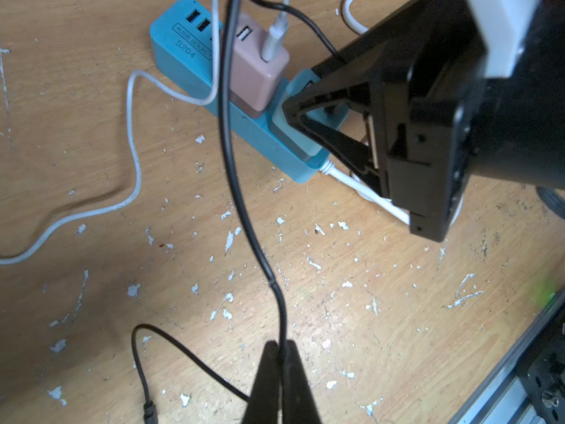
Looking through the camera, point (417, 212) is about 4.2 inches away.
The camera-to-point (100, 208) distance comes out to 6.8 inches.
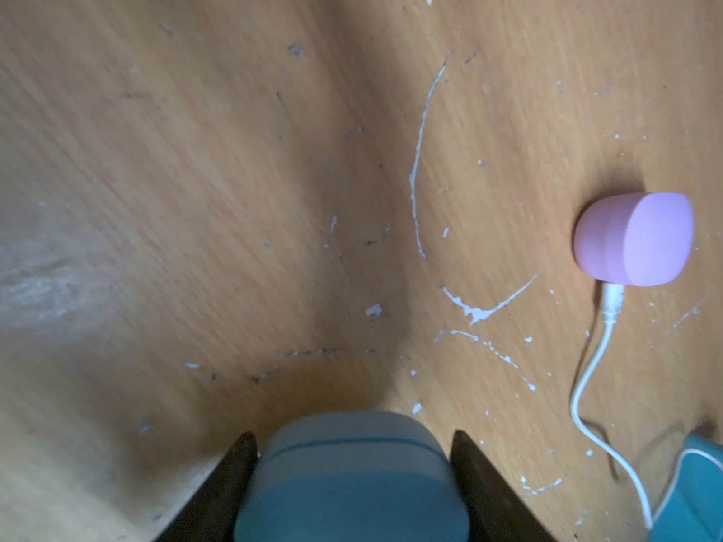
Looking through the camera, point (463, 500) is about 3.1 inches away.
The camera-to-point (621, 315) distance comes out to 7.3 inches.
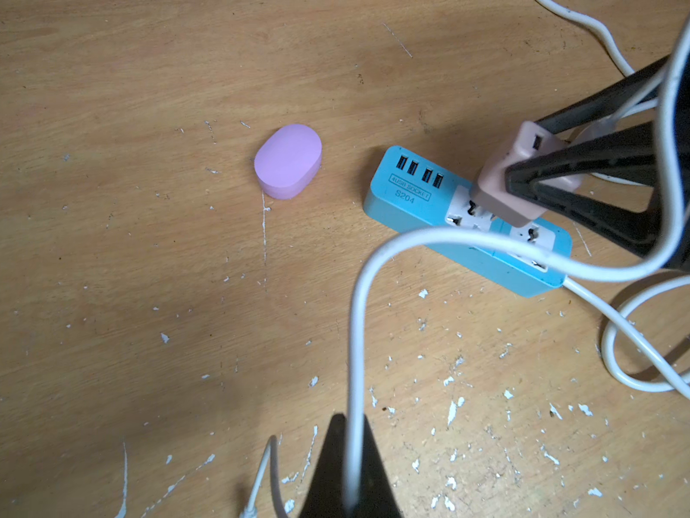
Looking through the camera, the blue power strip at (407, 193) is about 8.6 inches away.
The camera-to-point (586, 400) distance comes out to 8.7 inches.
